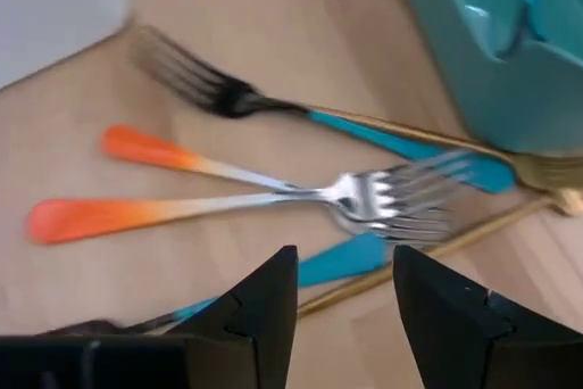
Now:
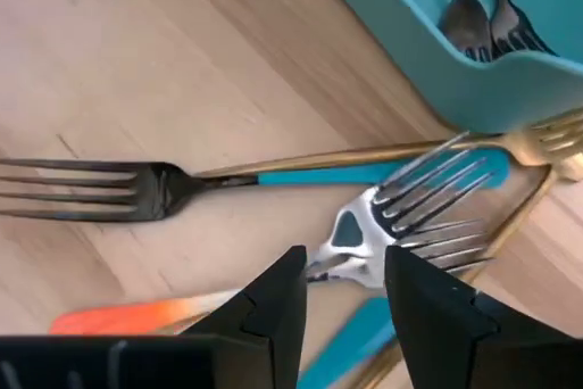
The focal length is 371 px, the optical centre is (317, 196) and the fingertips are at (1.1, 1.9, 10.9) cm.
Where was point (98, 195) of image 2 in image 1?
[194, 82]
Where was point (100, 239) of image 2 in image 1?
[178, 110]
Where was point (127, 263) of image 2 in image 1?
[190, 134]
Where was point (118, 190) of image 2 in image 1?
[208, 86]
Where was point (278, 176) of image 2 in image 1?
[326, 118]
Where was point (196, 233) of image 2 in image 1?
[245, 135]
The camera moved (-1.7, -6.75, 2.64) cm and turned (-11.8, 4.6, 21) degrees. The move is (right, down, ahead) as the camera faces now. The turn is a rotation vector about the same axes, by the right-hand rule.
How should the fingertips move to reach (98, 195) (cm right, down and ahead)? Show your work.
In image 1: (194, 82)
Lens distortion: small
Corrected for the turn = (194, 82) rotated by (11.8, -4.6, -21) degrees = (98, 53)
Shift in y = 53 − 195 = -142 px
Pixels from centre = 53 − 196 = -143 px
Depth = (focal length × move down − pixels from centre × move ahead) / shift = (371 × (-6.75) − (-143) × 2.64) / (-142) = (-2504.25 − (-377.52)) / (-142) = -2126.73 / (-142) = 15.0 cm
Right of the camera = (x − centre x) × depth / focal length = (98 − 317) × 15.0 / 371 = -8.9 cm
Down from the camera = (y − centre y) × depth / focal length = (195 − 196) × 15.0 / 371 = 0.0 cm
Offset = (right, down, depth) − fingertips = (-8.9, 0.0, 15.0) − (1.1, 1.9, 10.9) = (-10.0, -1.9, 4.1) cm
Between the fingers? no
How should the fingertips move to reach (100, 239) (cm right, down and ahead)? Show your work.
In image 1: (178, 110)
Lens distortion: small
Corrected for the turn = (178, 110) rotated by (11.8, -4.6, -21) degrees = (95, 90)
Shift in y = 90 − 239 = -149 px
Pixels from centre = 90 − 196 = -106 px
Depth = (focal length × move down − pixels from centre × move ahead) / shift = (371 × (-6.75) − (-106) × 2.64) / (-149) = (-2504.25 − (-279.84)) / (-149) = -2224.41 / (-149) = 14.9 cm
Right of the camera = (x − centre x) × depth / focal length = (100 − 317) × 14.9 / 371 = -8.7 cm
Down from the camera = (y − centre y) × depth / focal length = (239 − 196) × 14.9 / 371 = 1.7 cm
Offset = (right, down, depth) − fingertips = (-8.7, 1.7, 14.9) − (1.1, 1.9, 10.9) = (-9.8, -0.2, 4.0) cm
Between the fingers? no
